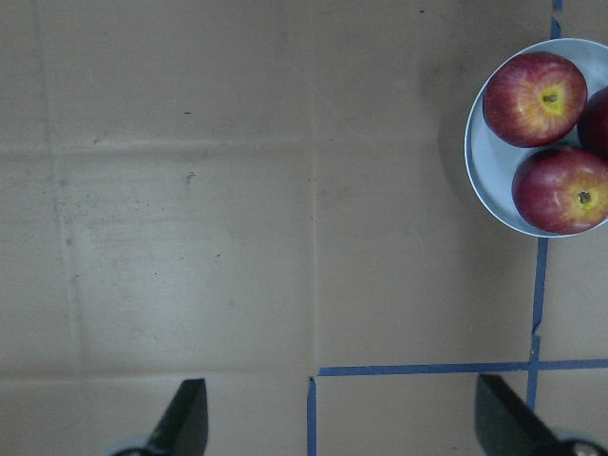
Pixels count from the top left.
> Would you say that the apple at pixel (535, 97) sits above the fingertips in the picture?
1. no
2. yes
2
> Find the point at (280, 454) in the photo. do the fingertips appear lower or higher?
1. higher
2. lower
1
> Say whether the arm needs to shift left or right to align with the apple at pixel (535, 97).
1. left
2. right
2
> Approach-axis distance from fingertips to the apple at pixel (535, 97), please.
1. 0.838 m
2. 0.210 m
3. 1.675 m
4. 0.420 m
2
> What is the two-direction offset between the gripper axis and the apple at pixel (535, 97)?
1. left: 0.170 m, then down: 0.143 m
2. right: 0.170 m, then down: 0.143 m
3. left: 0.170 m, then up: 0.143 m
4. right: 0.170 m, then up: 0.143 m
4
